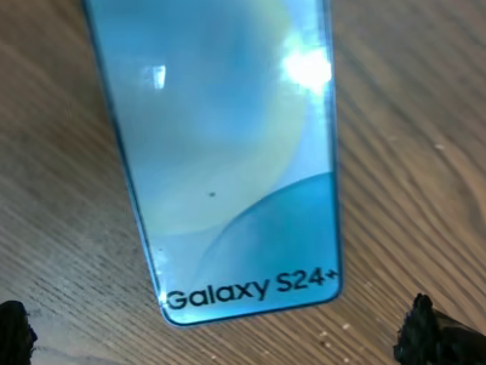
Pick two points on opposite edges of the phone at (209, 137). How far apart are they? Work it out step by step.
Real size ≈ 7.5 cm
Opposite edges: (120, 147), (333, 125)
Size in pixels = √((333 - 120)² + (147 - 125)²) = 214 px
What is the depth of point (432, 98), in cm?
14.6
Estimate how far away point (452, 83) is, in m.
0.14
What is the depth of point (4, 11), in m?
0.13
